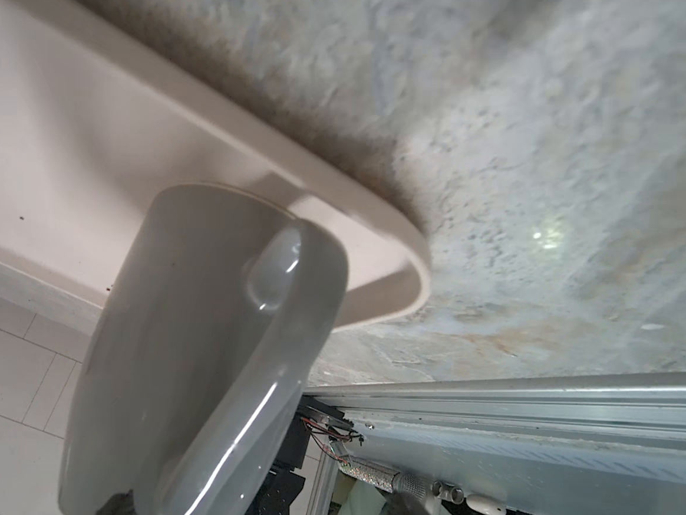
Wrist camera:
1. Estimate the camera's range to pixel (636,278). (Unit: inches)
5 in
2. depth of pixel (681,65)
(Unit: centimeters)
8 cm
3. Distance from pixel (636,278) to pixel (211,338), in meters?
0.12 m
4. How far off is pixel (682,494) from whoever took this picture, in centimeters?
29 cm
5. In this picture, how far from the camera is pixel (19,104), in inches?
4 in
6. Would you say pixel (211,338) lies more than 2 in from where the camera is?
yes
